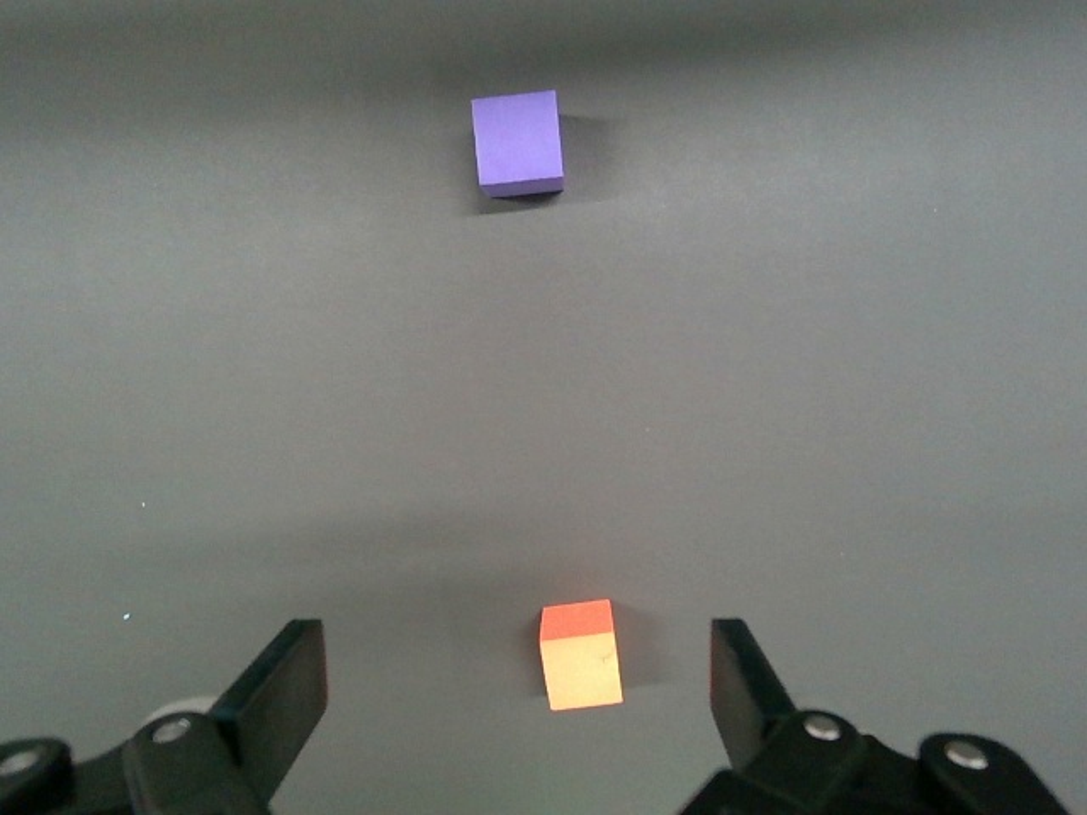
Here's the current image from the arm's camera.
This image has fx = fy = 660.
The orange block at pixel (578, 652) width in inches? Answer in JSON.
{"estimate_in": 2.5}
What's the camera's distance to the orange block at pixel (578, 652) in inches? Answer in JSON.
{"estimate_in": 21.1}
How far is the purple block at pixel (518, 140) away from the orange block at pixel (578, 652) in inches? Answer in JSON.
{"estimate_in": 15.9}
